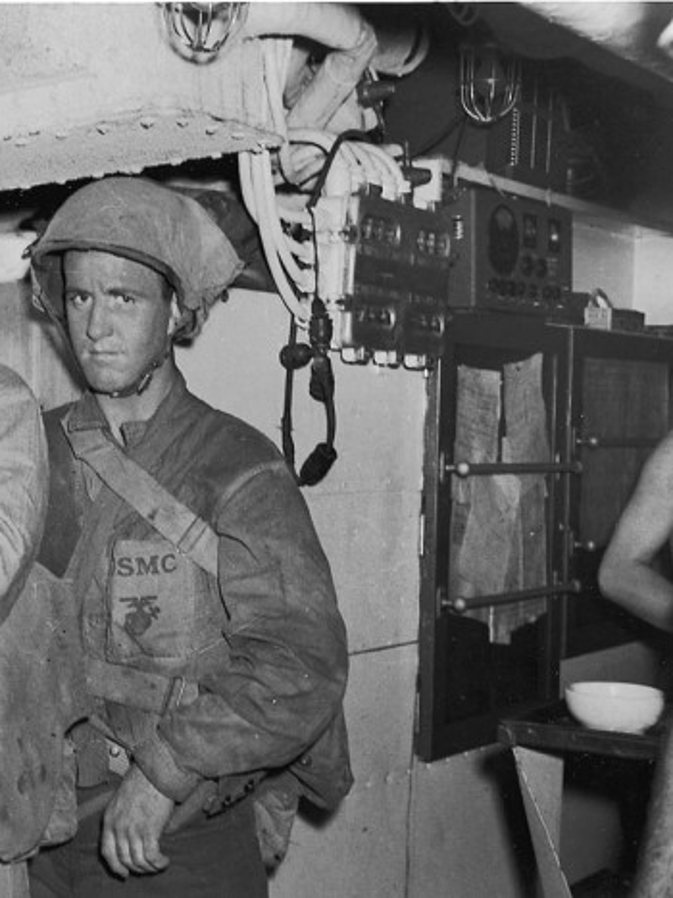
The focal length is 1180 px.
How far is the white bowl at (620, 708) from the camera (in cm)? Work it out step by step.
Opposite edges: (564, 699), (664, 709)
Real size ≈ 29.4 cm
Size in pixels = √((664 − 564)² + (709 − 699)²) = 100 px
Depth = focal length × real size ÷ size in pixels = 1180 × 29.4 ÷ 100 = 346.9 cm
